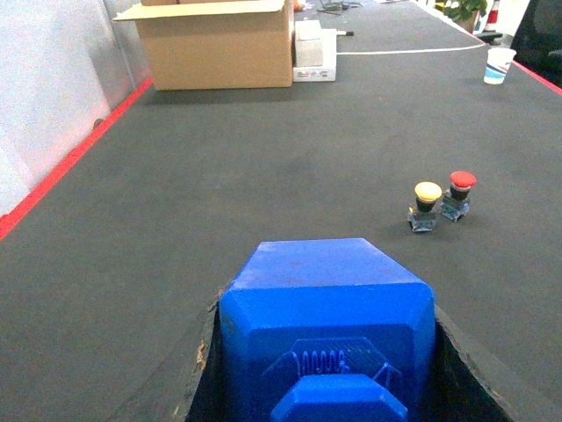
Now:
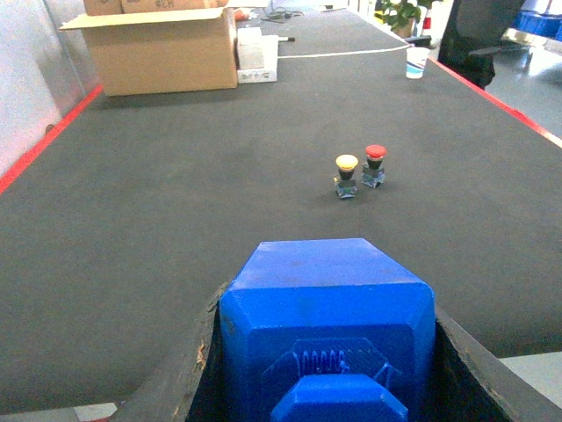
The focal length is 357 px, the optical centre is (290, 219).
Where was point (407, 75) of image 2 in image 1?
[486, 79]
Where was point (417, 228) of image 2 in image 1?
[513, 279]
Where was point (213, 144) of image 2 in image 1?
[266, 152]
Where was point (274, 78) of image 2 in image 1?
[332, 77]
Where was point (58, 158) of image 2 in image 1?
[103, 157]
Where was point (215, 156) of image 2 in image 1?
[268, 166]
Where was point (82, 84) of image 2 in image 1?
[133, 77]
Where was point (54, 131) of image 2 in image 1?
[102, 126]
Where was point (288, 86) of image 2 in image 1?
[348, 87]
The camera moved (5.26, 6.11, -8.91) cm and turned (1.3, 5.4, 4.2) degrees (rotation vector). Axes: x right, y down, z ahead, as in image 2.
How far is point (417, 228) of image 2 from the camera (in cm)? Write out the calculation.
Same point in image 1: (513, 279)
Lens distortion: small
With the camera's turn undone = (513, 279) rotated by (-1.3, -5.4, -4.2) degrees = (473, 269)
Disparity in x = 473 - 417 = 56 px
Pixels from centre = 473 - 290 = 183 px
Depth = (focal length · move right - pixels from centre · move ahead) / disparity = (357 · 5.26 - 183 · (-8.91)) / 56 = (1877.82 - (-1630.53)) / 56 = 3508.35 / 56 = 62.6 cm
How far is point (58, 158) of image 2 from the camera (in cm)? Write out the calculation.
Same point in image 1: (103, 157)
Lens distortion: small
With the camera's turn undone = (103, 157) rotated by (-1.3, -5.4, -4.2) degrees = (54, 178)
Disparity in y = 178 - 158 = 20 px
Pixels from centre = 178 - 219 = -41 px
Depth = (focal length · move down - pixels from centre · move ahead) / disparity = (357 · 6.11 - (-41) · (-8.91)) / 20 = (2181.27 - 365.31) / 20 = 1815.96 / 20 = 90.8 cm
